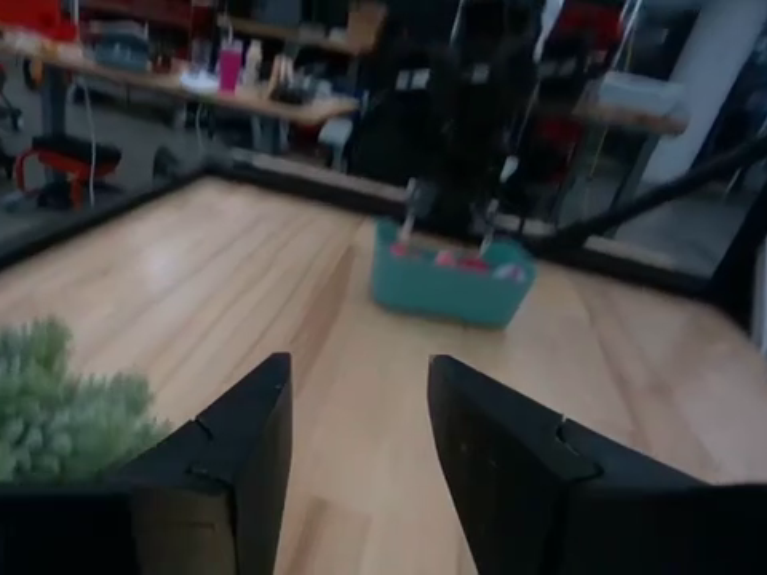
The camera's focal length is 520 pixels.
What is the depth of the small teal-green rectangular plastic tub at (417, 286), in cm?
47.0
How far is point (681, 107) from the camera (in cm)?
211.9
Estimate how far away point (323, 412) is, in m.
0.346
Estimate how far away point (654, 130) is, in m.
2.126
